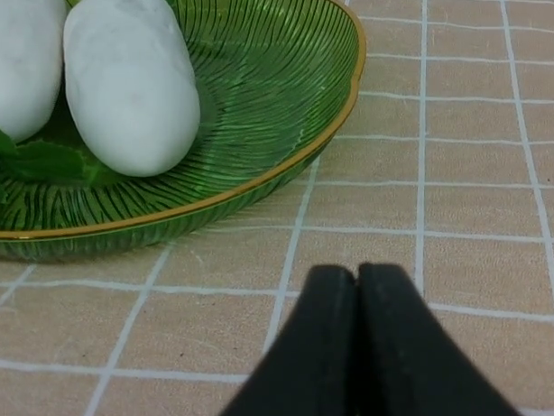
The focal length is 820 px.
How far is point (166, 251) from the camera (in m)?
0.31
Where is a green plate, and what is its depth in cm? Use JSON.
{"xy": [273, 34], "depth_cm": 42.8}
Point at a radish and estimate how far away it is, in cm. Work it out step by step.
Pixel: (129, 75)
Endpoints: (67, 97), (191, 66)
Span in pixels = sqrt((191 - 67)**2 + (97 - 66)**2) = 128 px
Physical span ~ 5.3 cm
Depth = focal length * physical span / span in pixels = 820 * 5.3 / 128 = 34.0 cm
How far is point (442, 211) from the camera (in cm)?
33.8
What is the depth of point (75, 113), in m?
0.34
